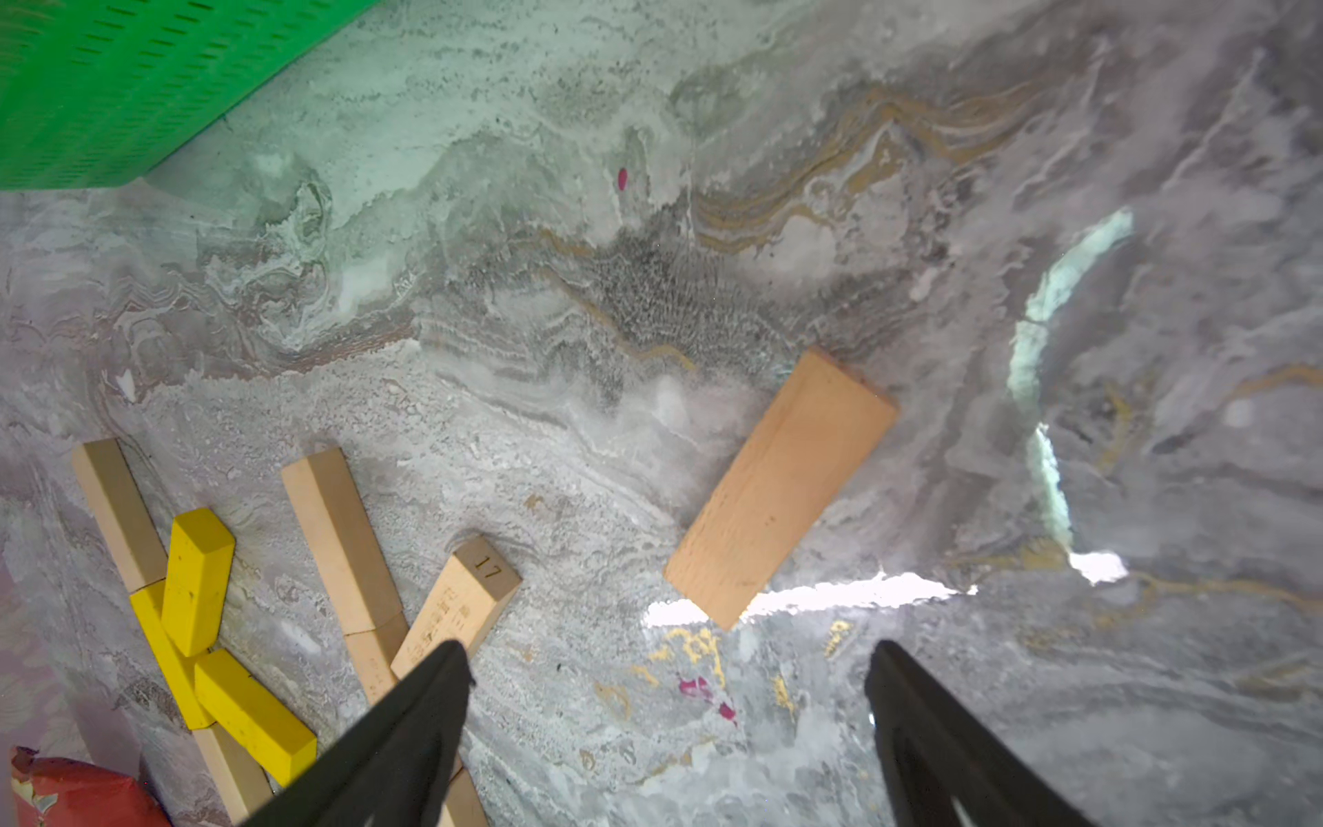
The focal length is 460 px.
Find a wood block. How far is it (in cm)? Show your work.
Position in the image: (780, 495)
Edges: (693, 603), (855, 377)
Apparent size = √((855 − 693)² + (603 − 377)²) = 278 px
Actual size ≈ 7.3 cm
Distance from the camera = focal length × actual size / apparent size = 460 × 7.3 / 278 = 12.1 cm
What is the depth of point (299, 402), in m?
0.213
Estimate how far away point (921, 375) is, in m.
0.113
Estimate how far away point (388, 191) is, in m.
0.168
